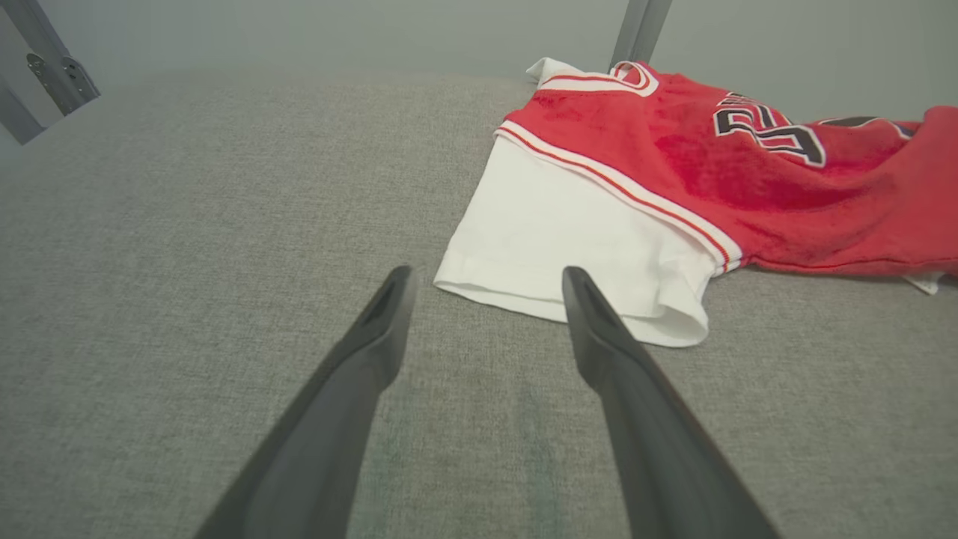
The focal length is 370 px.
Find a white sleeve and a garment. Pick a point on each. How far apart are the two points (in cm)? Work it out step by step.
White sleeve: at (543, 223), depth ≈ 19.8 cm
Garment: at (819, 197), depth ≈ 18.8 cm
Offset in the image plane ≈ 14.7 cm
Depth offset = 19.8 - 18.8 = 1.0 cm
Total distance = √(offset in the image plane² + depth offset²) = √(14.7² + 1.0²) = 14.7 cm
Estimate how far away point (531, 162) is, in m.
0.232
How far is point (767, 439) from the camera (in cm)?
13.8
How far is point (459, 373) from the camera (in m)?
0.145
